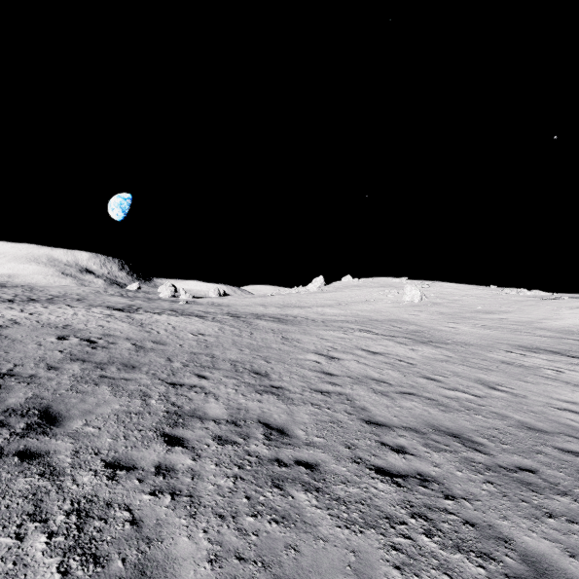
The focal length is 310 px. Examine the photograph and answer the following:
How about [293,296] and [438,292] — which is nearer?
[438,292]

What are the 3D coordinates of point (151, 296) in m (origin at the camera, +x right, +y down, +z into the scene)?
(-26.91, 1.48, 60.00)

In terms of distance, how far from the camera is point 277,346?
1551 cm

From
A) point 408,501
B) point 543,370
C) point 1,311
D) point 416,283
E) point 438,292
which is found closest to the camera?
point 408,501

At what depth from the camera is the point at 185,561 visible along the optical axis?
300 centimetres

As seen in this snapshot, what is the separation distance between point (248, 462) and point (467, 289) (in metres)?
53.9

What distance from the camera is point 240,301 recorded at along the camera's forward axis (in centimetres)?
5579

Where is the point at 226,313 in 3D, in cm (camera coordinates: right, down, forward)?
(-650, 257, 3176)

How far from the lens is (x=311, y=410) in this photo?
7626 mm

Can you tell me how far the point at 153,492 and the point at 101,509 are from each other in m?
0.58

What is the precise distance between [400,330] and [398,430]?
19341 millimetres

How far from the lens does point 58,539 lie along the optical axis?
307 centimetres

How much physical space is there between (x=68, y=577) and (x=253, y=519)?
1.81 m

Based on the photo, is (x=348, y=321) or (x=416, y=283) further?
(x=416, y=283)

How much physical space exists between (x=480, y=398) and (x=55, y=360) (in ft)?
43.9

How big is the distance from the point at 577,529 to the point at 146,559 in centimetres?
535

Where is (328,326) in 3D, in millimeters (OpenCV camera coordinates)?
(3132, 3061, 25343)

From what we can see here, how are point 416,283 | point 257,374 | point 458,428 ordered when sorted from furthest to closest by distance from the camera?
point 416,283, point 257,374, point 458,428

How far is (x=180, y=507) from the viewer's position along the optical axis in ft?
12.3

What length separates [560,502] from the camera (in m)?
4.83

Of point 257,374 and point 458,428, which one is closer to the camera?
point 458,428

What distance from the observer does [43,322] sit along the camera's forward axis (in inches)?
639

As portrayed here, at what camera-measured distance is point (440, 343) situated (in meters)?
20.0
